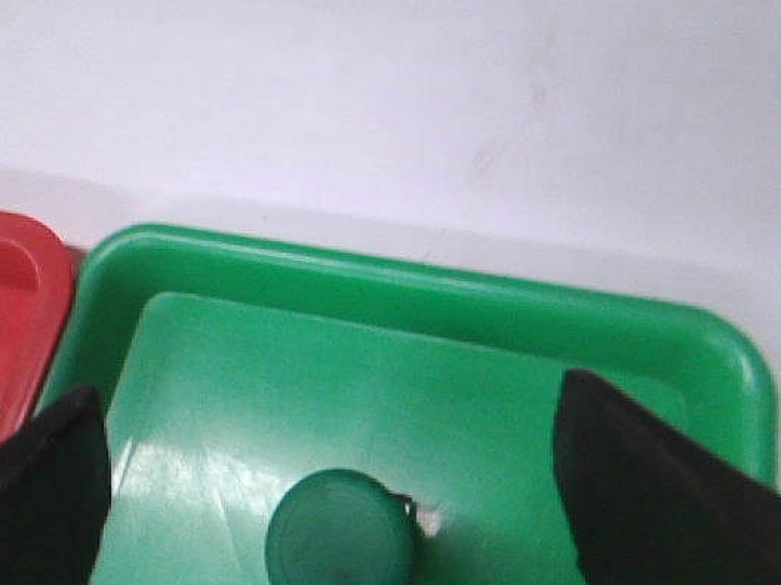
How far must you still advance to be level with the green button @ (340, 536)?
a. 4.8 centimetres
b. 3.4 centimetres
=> a
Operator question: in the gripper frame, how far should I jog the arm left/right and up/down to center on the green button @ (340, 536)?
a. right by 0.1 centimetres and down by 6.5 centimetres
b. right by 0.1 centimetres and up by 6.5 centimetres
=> a
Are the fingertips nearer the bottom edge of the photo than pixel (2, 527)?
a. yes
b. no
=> b
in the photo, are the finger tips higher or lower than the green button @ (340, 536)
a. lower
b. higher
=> b
